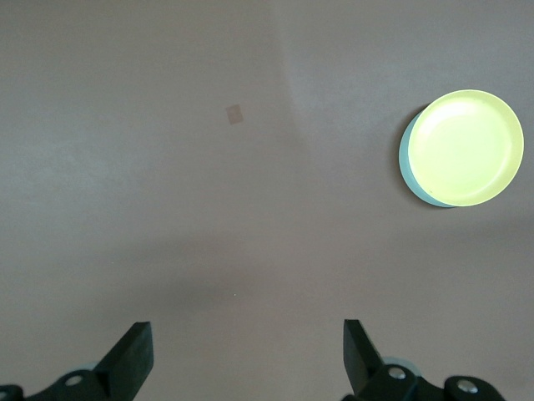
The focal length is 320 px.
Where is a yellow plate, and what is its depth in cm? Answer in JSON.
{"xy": [465, 138], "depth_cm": 52.4}
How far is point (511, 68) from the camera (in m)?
0.530
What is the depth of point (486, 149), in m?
0.524
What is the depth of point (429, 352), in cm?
59.2
